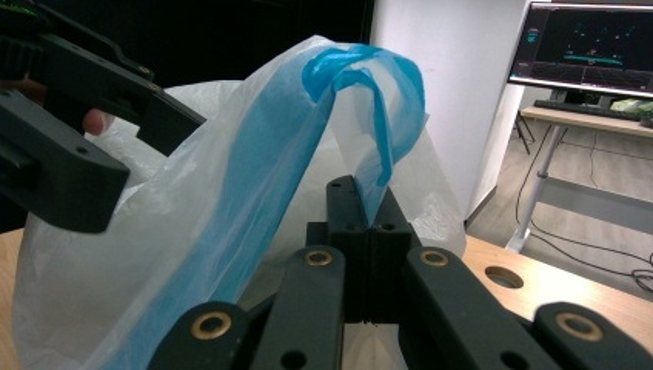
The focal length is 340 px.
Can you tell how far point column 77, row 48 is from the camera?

15.0 centimeters

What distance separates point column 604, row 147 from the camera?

388.1 centimeters

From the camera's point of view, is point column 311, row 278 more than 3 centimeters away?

yes

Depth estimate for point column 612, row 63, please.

140.8 centimeters

